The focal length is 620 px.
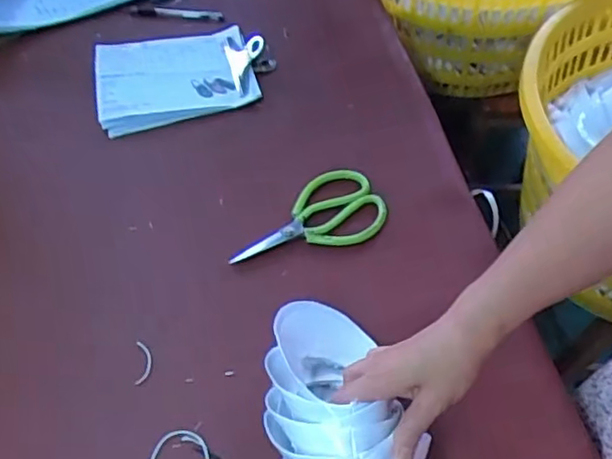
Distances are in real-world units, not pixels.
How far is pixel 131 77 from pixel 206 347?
43.7 centimetres

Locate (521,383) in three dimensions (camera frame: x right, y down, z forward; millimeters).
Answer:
(205, 146, 589)

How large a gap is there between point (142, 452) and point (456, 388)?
1.054 ft

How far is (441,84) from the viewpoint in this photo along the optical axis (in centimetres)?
109.0

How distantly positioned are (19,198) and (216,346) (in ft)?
1.120

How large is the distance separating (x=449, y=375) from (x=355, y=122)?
0.435 metres

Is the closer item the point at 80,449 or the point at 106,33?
the point at 80,449

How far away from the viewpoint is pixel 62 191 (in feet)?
2.651

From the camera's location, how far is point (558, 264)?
1.445 ft

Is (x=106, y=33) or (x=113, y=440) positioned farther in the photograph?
(x=106, y=33)

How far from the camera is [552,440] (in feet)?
1.913

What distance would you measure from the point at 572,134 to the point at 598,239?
0.367 m

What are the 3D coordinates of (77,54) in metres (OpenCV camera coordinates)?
(-0.363, -0.279, 1.000)

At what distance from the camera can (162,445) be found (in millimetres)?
609

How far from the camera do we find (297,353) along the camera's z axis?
23.09 inches

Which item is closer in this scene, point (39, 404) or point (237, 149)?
point (39, 404)

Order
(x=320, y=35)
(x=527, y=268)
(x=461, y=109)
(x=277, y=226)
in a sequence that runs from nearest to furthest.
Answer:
(x=527, y=268) < (x=277, y=226) < (x=320, y=35) < (x=461, y=109)

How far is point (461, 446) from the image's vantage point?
0.586 m

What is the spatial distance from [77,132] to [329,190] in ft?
1.228

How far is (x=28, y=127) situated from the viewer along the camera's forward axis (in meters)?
0.886

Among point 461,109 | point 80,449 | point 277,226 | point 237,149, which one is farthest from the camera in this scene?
point 461,109

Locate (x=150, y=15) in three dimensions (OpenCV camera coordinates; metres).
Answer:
(-0.253, -0.348, 1.022)

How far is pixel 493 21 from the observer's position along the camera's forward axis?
0.928m
